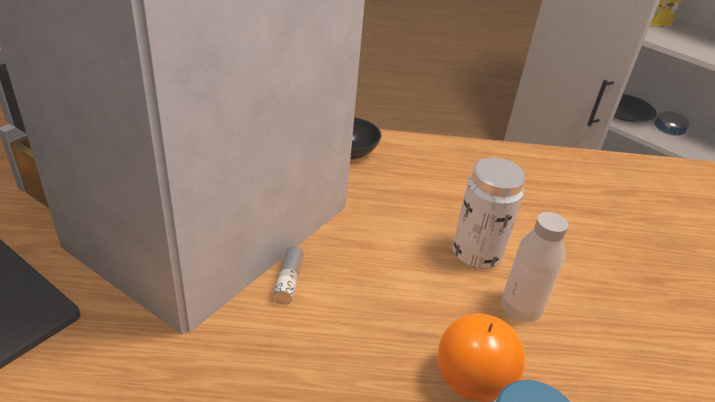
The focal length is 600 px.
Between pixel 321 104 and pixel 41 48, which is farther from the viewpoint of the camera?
pixel 321 104

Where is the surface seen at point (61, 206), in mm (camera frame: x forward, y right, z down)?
(620, -305, 5)

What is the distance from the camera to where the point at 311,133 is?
0.633 meters

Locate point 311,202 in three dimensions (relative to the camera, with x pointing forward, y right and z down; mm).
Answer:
(696, -53, 2)

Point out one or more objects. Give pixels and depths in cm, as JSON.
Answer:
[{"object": "bottle", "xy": [535, 269], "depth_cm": 60.1}, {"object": "jar", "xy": [488, 212], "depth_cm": 65.0}, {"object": "battery", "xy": [288, 275], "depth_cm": 64.4}]

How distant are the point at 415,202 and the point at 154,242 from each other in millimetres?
370

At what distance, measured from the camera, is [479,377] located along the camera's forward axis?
1.713 ft

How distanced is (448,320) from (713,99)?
1495mm

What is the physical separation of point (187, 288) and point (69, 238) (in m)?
0.177

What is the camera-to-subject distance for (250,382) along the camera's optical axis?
0.560 m

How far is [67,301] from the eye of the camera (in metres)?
0.603

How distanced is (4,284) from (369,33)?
2369mm

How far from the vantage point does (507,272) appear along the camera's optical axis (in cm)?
70.6

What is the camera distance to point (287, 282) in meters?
0.636

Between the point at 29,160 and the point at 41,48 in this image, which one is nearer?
the point at 41,48

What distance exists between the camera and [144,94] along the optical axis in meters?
0.432

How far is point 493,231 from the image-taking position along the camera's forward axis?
66.5 centimetres

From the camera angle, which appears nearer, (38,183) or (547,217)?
(547,217)
